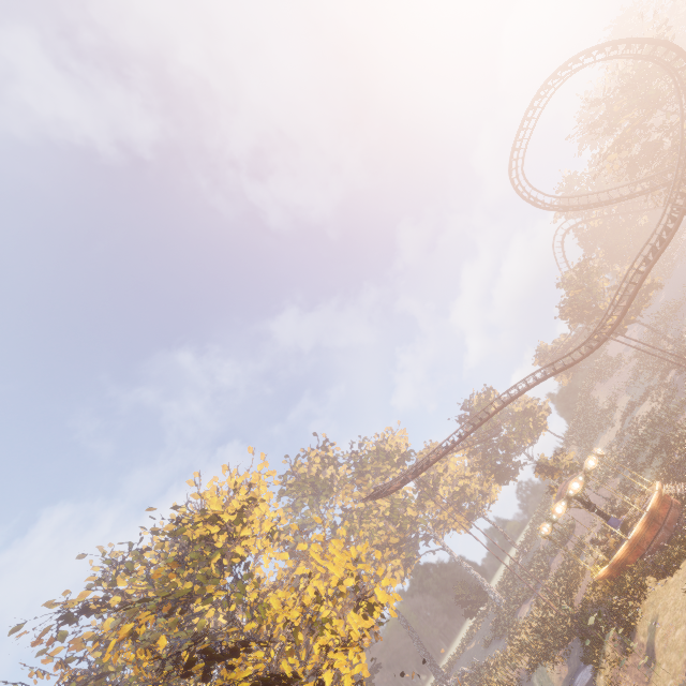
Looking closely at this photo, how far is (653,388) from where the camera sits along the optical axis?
146 ft

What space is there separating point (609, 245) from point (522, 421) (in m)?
42.4

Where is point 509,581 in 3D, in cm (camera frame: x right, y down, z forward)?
(2653, 3796, 5459)

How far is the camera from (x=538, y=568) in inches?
1821

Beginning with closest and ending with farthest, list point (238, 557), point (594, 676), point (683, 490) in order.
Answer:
point (238, 557), point (594, 676), point (683, 490)

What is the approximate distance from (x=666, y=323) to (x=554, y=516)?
47.3m

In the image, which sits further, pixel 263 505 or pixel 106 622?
pixel 106 622

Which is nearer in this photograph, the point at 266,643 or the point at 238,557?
the point at 266,643

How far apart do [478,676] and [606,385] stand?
1984 inches

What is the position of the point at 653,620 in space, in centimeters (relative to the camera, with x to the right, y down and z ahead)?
(1361, 1216, 1505)

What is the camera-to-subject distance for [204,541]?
58.3 feet

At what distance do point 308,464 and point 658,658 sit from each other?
57.8 metres

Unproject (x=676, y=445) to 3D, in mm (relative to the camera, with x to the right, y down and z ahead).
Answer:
(27332, 8380, 28078)

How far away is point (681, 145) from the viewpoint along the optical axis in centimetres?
2480

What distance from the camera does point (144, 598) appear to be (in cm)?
1555

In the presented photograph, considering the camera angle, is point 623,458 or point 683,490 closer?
point 683,490

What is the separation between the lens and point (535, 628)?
27.3 m

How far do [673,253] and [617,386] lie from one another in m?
33.7

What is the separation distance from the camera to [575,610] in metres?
25.2

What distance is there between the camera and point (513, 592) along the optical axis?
167 feet

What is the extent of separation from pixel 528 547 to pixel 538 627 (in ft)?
108

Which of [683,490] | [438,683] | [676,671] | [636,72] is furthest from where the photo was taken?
[438,683]

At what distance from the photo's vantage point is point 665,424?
34656mm
